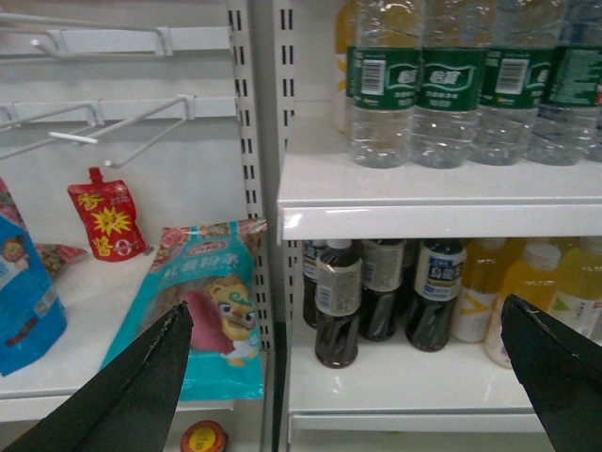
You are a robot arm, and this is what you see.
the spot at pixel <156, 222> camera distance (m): 0.724
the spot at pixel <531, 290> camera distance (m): 0.472
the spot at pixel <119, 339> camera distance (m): 0.495
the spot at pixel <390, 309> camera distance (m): 0.558
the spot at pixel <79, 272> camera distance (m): 0.665
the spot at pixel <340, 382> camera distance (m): 0.526
